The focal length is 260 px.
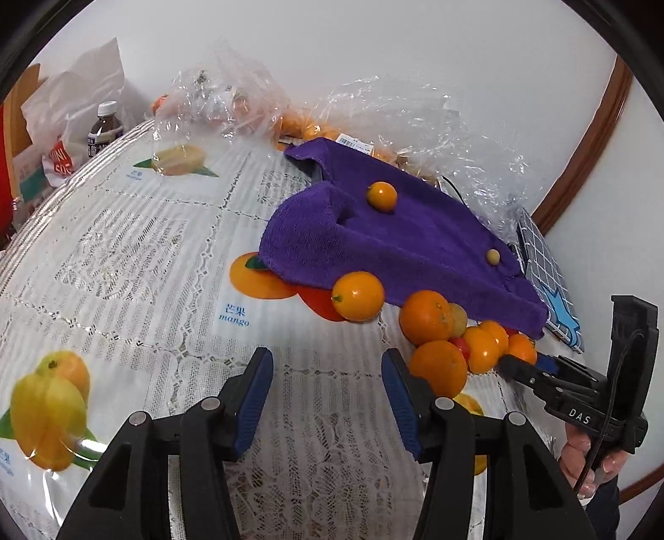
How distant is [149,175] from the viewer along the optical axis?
7.12 inches

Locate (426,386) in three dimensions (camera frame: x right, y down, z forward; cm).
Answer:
(3.5, 4.2, 8.2)

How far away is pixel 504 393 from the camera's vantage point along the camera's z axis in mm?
176

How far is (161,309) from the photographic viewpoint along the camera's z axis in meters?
0.114

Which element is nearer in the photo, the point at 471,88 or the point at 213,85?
the point at 213,85

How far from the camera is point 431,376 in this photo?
0.129 m

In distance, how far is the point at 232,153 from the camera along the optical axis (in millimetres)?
262

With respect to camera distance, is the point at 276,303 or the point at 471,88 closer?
the point at 276,303

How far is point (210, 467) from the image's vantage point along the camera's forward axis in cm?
4.4

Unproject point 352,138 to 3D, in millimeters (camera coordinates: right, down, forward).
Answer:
(34, -212, 378)

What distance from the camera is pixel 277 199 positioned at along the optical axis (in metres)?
0.228

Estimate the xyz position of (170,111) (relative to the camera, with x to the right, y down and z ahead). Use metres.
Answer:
(-0.163, -0.167, 0.190)

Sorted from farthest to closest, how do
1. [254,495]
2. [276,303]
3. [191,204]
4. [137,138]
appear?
[137,138]
[191,204]
[276,303]
[254,495]

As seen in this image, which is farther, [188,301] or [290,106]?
[290,106]

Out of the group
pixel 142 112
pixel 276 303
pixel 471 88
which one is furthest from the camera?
pixel 471 88

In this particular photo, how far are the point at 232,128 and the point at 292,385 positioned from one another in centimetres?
26.4

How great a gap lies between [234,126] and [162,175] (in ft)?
0.339

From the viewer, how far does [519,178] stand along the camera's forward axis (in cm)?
31.7

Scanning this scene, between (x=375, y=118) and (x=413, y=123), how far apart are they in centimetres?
7.5

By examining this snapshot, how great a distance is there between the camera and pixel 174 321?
113 mm

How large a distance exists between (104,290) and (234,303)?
0.080 meters

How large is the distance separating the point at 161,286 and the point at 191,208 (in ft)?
0.258

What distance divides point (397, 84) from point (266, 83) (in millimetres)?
217
